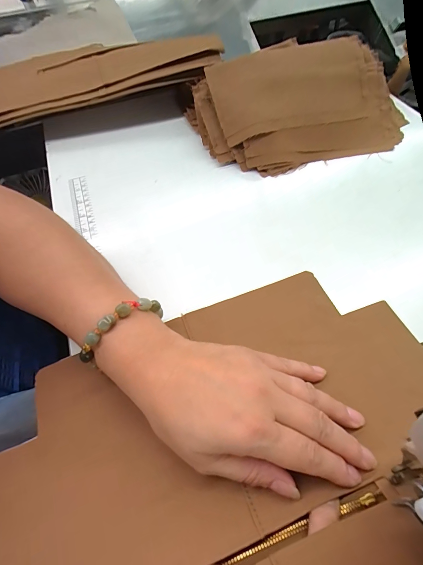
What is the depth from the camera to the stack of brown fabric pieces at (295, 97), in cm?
38.2
